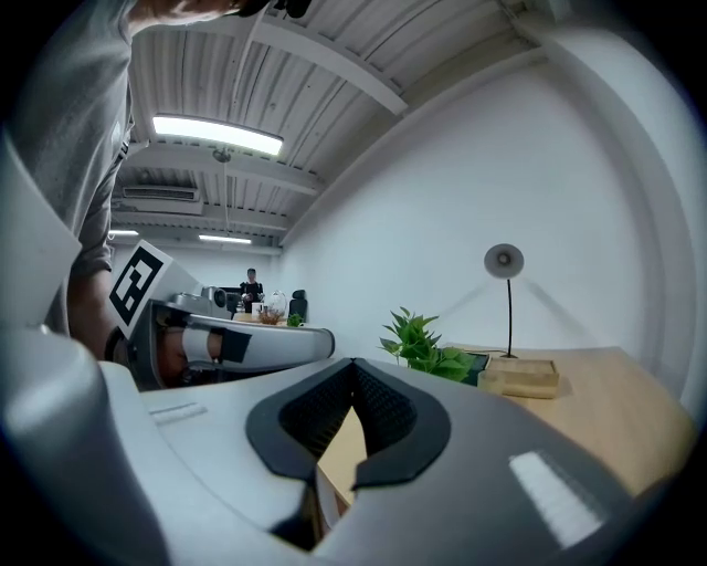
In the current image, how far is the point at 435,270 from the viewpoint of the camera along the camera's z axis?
1.064 metres

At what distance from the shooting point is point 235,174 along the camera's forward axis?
1.666 m

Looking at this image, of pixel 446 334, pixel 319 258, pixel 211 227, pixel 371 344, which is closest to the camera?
pixel 446 334

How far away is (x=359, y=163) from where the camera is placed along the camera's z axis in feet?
5.478

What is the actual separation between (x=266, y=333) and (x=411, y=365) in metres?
0.335

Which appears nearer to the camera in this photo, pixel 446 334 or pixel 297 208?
pixel 446 334

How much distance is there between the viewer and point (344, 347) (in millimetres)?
1914

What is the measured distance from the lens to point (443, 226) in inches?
39.95

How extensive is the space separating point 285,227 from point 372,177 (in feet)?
8.893

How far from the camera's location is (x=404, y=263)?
1.271m

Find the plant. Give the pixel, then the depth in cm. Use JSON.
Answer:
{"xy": [422, 345], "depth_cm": 33.9}

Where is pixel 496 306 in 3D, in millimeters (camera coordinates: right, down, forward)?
(778, 146, 749)

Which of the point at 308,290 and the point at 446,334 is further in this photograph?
the point at 308,290

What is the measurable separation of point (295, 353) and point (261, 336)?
0.026 meters

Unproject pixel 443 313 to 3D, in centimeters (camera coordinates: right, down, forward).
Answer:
(58.2, 21.8, 100.8)

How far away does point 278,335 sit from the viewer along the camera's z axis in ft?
0.345

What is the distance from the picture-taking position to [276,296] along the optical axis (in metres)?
1.566

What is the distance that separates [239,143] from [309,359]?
5.730 feet
